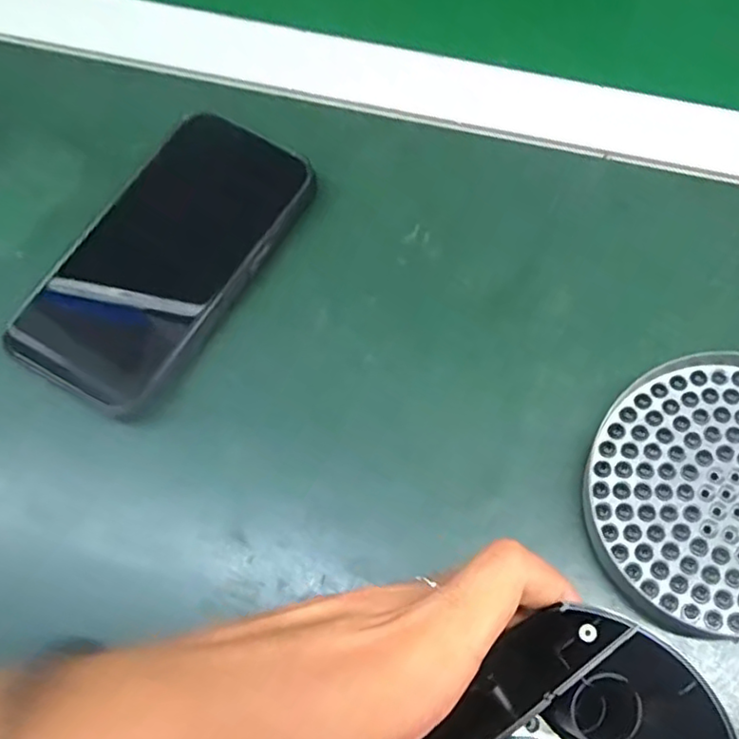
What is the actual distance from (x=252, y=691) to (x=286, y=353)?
0.18 meters

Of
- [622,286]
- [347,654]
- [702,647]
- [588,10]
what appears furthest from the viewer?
[588,10]

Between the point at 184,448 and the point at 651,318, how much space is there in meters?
0.21

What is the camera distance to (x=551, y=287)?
0.30 metres

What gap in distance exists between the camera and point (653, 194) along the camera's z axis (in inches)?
12.41

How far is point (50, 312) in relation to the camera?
1.076 ft

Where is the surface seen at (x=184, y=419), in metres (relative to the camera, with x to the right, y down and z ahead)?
(-0.077, 0.024, 0.303)

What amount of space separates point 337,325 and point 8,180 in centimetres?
17.4

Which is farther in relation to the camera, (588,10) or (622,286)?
(588,10)

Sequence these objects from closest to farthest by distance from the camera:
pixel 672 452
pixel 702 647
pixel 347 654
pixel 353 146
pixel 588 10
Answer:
pixel 347 654
pixel 702 647
pixel 672 452
pixel 353 146
pixel 588 10

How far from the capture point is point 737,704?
0.692 ft

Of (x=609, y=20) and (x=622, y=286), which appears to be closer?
(x=622, y=286)

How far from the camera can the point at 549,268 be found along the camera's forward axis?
0.31 meters

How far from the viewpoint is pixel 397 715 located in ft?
0.49

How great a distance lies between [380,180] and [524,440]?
0.15 meters

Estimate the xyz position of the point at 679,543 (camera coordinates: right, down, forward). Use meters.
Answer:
(0.120, 0.067, 0.231)

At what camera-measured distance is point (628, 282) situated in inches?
11.59

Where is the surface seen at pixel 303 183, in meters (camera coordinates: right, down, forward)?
(-0.027, -0.082, 0.336)

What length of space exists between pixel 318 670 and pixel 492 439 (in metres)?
0.15

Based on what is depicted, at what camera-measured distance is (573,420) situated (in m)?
0.27

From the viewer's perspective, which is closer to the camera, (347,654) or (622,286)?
(347,654)

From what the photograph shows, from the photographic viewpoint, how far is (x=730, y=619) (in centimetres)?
21.4

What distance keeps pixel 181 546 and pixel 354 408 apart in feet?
0.30
